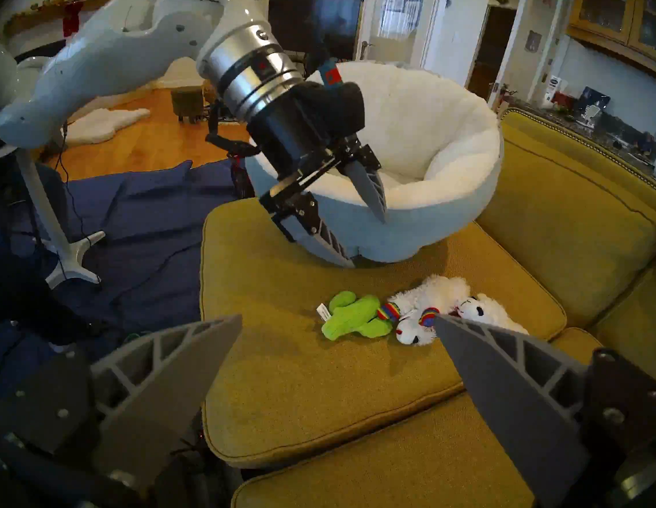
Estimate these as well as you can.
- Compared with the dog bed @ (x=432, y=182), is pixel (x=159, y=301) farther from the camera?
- Yes.
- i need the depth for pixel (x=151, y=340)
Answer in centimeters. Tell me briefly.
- Seen from the camera, pixel (x=151, y=340) lies at a depth of 7.5 cm.
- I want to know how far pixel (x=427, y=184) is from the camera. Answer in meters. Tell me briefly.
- The distance from the camera to pixel (x=427, y=184) is 0.408 m.
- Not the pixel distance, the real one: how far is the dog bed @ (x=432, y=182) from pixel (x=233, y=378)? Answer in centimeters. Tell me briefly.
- Pixel (x=233, y=378) lies at a distance from the dog bed @ (x=432, y=182) of about 41.0 cm.
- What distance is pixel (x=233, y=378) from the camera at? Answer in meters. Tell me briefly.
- The estimated depth of pixel (x=233, y=378) from the camera is 0.386 m.
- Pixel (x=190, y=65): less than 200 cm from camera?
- No.
